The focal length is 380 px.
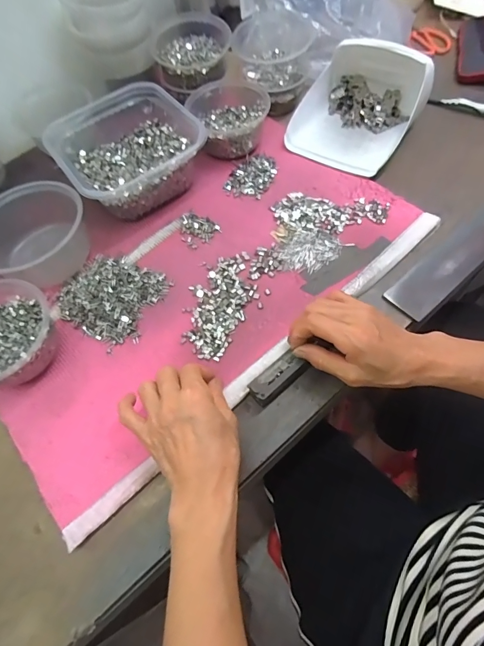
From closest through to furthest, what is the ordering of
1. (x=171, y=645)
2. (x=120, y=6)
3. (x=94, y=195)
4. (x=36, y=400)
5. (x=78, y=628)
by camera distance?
1. (x=171, y=645)
2. (x=78, y=628)
3. (x=36, y=400)
4. (x=94, y=195)
5. (x=120, y=6)

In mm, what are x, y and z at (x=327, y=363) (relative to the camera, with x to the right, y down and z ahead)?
(81, 38, 356)

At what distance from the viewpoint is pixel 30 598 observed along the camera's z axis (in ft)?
1.08

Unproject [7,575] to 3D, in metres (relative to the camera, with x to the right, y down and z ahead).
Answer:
(-0.210, 0.226, 0.340)

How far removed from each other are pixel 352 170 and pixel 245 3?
37.8 centimetres

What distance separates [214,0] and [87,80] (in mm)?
236

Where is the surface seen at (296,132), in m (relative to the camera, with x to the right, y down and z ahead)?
(0.078, -0.273, 0.545)

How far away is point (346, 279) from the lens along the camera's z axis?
1.443ft

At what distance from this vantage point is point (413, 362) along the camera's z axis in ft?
1.08

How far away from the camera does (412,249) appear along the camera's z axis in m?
0.45

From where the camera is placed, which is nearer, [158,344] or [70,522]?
[70,522]

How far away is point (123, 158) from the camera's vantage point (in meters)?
0.54

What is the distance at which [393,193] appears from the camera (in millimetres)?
490

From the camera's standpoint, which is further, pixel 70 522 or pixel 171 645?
pixel 70 522

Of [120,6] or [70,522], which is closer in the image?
[70,522]

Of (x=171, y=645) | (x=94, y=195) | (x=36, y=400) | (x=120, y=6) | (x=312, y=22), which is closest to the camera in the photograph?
(x=171, y=645)

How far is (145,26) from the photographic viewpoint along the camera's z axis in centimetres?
53.3

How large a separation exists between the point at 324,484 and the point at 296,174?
17.27 inches

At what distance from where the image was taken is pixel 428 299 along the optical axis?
42.1 centimetres

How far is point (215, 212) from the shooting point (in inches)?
19.70

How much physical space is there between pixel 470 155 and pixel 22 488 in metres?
0.68

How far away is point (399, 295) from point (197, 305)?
22.9 cm

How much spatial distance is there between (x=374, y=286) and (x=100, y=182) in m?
0.38
